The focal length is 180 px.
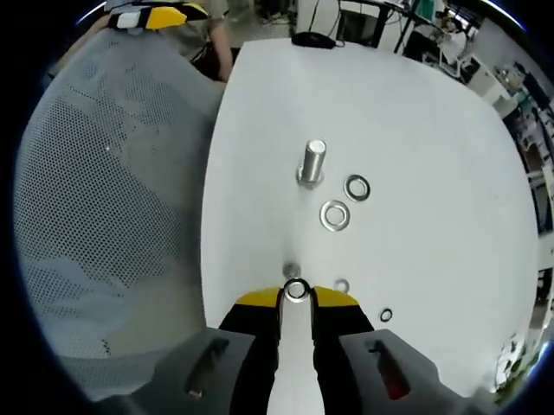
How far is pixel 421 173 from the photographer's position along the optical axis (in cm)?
23.3

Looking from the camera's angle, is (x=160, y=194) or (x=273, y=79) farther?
(x=273, y=79)

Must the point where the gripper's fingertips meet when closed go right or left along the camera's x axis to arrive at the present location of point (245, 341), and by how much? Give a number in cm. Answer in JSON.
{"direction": "left", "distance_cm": 2.8}

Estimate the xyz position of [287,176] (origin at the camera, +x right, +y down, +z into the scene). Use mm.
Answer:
(-1, -39, 227)

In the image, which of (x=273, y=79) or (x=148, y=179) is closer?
(x=148, y=179)

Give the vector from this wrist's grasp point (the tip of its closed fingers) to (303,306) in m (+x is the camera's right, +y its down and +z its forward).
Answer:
(0.005, 0.056, 0.056)

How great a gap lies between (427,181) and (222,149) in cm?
31.7

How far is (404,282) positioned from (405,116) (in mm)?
293

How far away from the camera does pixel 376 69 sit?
0.31 meters

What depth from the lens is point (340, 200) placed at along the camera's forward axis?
219mm

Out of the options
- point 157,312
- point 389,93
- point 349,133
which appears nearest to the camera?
point 157,312

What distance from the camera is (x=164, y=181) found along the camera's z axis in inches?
7.70

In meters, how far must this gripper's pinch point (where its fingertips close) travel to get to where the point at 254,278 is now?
0.09

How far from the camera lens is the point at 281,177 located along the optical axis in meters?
0.23

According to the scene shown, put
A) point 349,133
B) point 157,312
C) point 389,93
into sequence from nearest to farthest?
point 157,312 → point 349,133 → point 389,93

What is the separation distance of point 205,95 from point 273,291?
325mm

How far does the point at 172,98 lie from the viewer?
19.4 centimetres

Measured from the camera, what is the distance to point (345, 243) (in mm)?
205

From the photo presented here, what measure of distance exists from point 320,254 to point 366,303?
85 millimetres

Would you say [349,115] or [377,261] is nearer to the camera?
[377,261]

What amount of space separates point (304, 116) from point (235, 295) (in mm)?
265

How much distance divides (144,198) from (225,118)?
17.4 cm

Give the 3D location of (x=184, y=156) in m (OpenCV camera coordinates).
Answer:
(-0.152, -0.075, 0.229)

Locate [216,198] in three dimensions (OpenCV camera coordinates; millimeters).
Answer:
(-91, -12, 218)

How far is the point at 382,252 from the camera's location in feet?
0.66

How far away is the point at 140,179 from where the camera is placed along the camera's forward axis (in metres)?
0.16

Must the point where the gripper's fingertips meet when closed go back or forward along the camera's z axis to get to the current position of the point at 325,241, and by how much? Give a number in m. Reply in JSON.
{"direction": "forward", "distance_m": 0.078}
